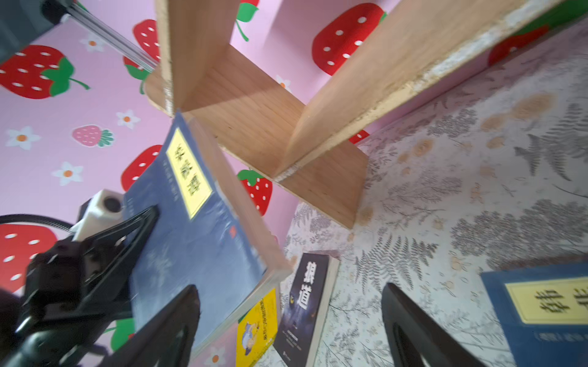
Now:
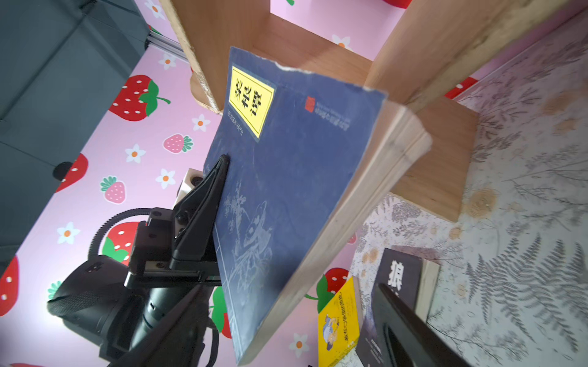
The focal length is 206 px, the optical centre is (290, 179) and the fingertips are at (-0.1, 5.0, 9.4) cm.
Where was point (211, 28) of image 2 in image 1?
[188, 52]
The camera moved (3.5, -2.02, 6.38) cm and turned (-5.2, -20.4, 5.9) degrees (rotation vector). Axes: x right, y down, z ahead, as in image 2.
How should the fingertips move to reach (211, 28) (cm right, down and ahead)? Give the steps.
In image 1: (188, 52)
Lens distortion: small
Corrected for the turn = (188, 52) rotated by (5.2, 20.4, -5.9) degrees = (253, 48)
Parallax in x = 253 − 211 = 42 px
Pixels from centre = 253 − 290 = -37 px
Depth = (focal length × move right − pixels from centre × move ahead) ÷ parallax = (206 × 3.5 − (-37) × 6.38) ÷ 42 = (721 − (-236.06)) ÷ 42 = 957.06 ÷ 42 = 22.8 cm
Right of the camera ≈ -8.8 cm
Down from the camera ≈ -15.7 cm
Offset = (right, down, depth) − fingertips = (-8.8, -15.7, 22.8) − (-0.1, 5.0, 9.4) = (-8.7, -20.7, 13.4) cm
Between the fingers? no
